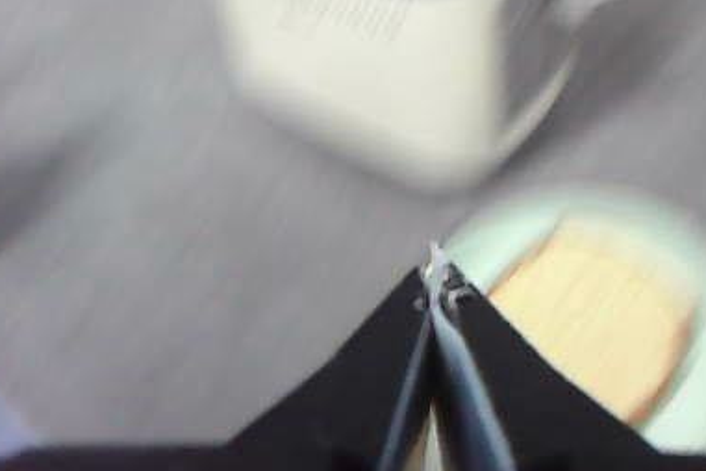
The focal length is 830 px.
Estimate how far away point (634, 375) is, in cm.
44.9
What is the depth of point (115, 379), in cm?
49.7
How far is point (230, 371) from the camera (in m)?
0.49
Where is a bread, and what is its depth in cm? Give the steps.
Location: (592, 301)
Edge pixels: (541, 246), (672, 377)
Size in pixels = √((672 − 541)² + (377 − 246)²) = 185 px
Physical size ≈ 10.5 cm
Depth = focal length × physical size / size in pixels = 830 × 10.5 / 185 = 47.1 cm
